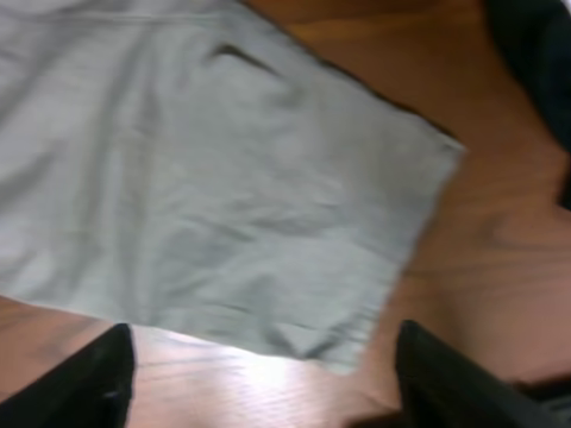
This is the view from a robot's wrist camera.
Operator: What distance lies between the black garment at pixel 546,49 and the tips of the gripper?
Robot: 390 millimetres.
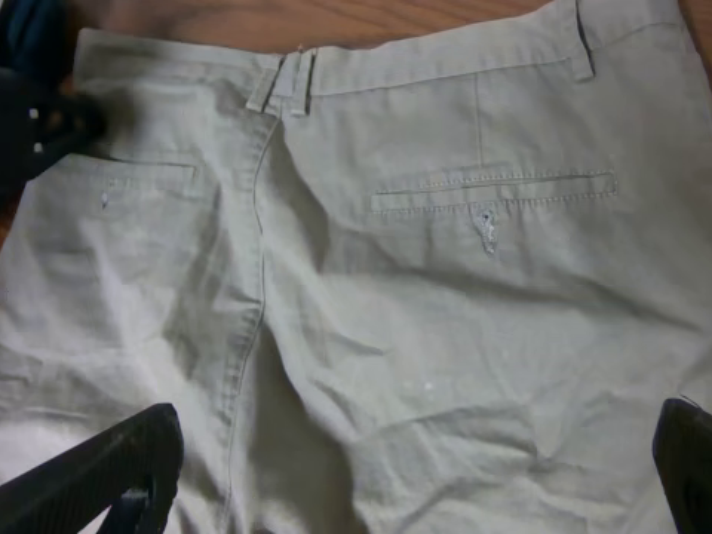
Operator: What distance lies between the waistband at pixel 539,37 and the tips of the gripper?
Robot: 262 millimetres.
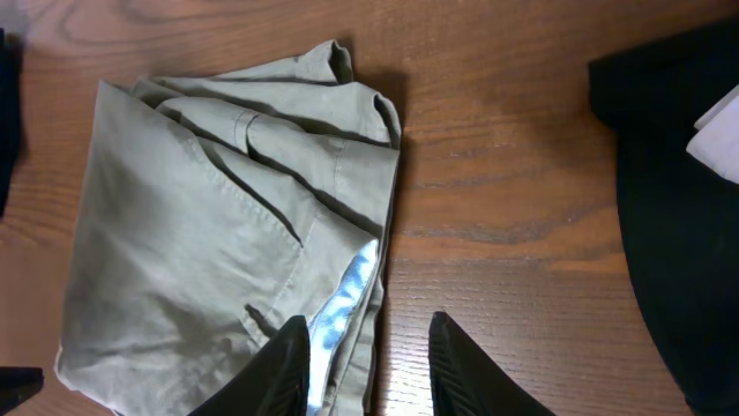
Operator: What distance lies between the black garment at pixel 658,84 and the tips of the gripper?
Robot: 182 millimetres.
